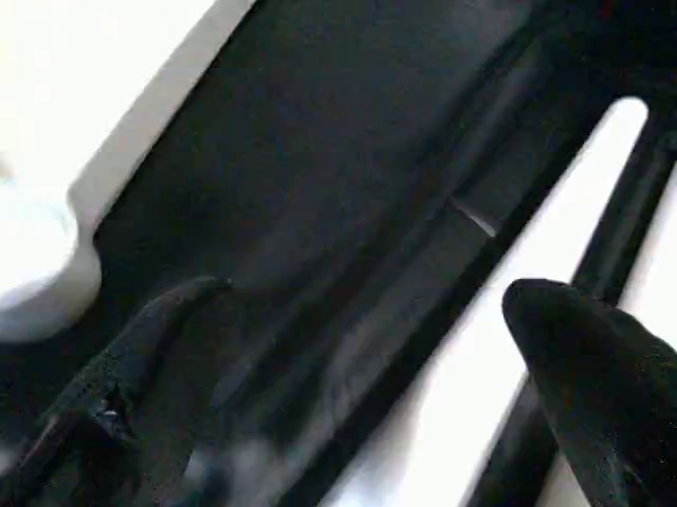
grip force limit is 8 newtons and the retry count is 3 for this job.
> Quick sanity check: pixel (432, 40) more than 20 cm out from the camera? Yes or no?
Yes
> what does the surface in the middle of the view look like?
dark, almost black
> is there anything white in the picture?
yes, there is
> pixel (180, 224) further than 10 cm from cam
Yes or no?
Yes
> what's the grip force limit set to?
the grip force limit is 8 newtons.
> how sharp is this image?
pretty blurry and grainy
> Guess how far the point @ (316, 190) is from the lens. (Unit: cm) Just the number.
23.0
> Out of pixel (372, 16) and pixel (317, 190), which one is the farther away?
pixel (372, 16)
